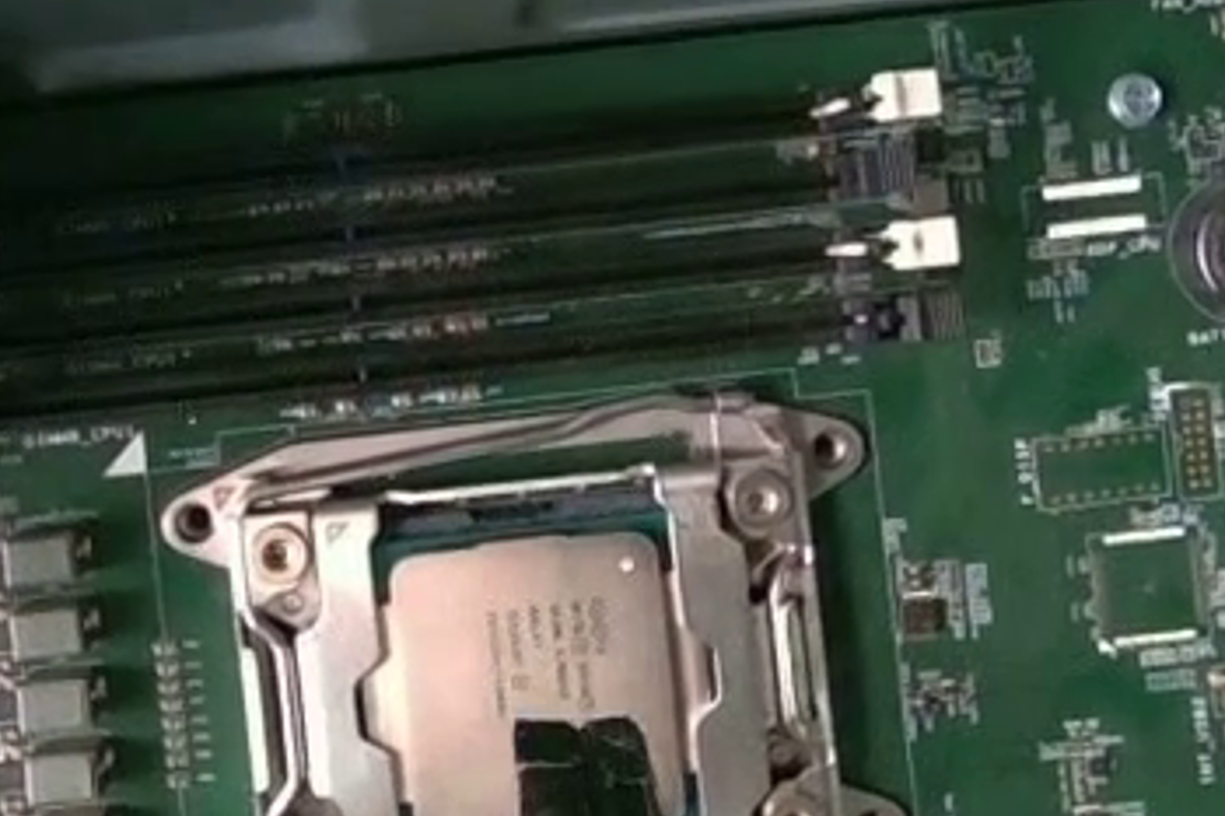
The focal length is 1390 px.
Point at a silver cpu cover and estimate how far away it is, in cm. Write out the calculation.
Location: (666, 618)
Edges: (254, 694), (821, 631)
Apparent size = sqrt((821 - 254)**2 + (694 - 631)**2) = 570 px
Actual size ~ 8.2 cm
Depth = focal length * actual size / apparent size = 1390 * 8.2 / 570 = 20.0 cm
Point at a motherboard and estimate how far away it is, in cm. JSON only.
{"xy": [43, 523], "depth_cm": 20.3}
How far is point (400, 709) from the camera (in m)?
0.196
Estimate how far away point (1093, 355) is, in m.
0.206
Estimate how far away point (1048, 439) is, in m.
0.206
